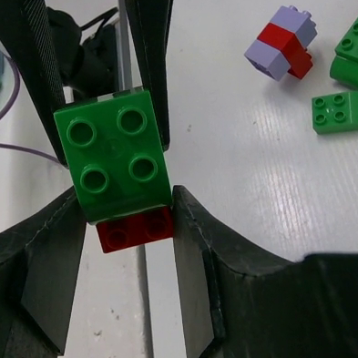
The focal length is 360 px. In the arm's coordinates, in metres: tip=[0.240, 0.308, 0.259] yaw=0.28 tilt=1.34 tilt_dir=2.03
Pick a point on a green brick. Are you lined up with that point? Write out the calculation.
Green brick: pixel (114, 160)
Spot straight below the gripper: (128, 190)
Offset right in the picture ≈ 0.015 m (measured in the arm's xy plane; from this camera angle, the point appears left of the landing spot)
Offset up in the picture ≈ 0.002 m
Picture right, in the arm's axes = (cos(yaw), sin(yaw)) = (cos(0.28), sin(0.28)) = (0.961, 0.276)
Picture up, in the arm's axes = (-sin(yaw), cos(yaw)) = (-0.276, 0.961)
Move = offset right × picture right + offset up × picture up = 0.015 × (0.961, 0.276) + 0.002 × (-0.276, 0.961) = (0.014, 0.006) m
Goal = tip + move = (0.240, 0.308) + (0.014, 0.006) = (0.254, 0.314) m
Distance to move = √(0.014² + 0.006²) = 0.015 m
Lined up (within 0.02 m)? 0.015 < 0.02, so yes
